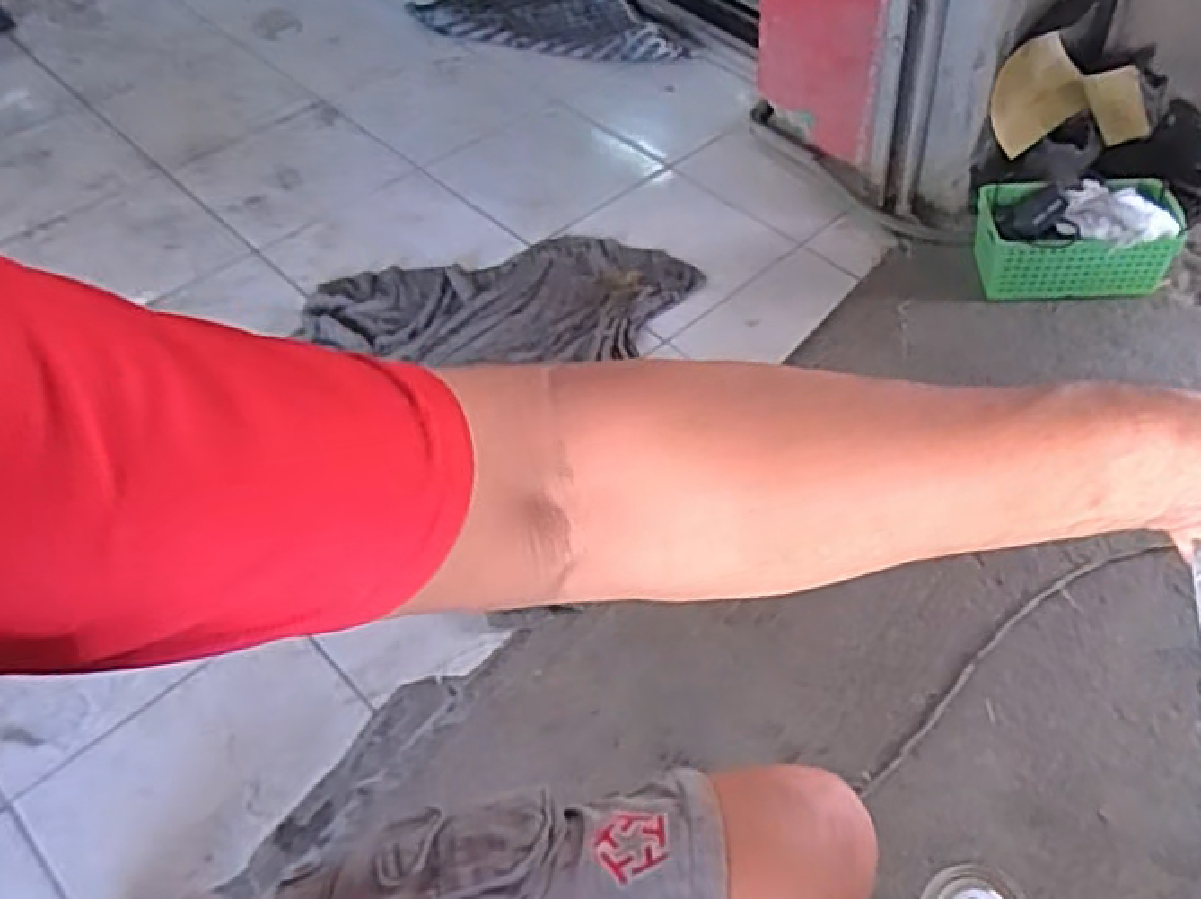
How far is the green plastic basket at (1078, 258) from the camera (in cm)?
152.7
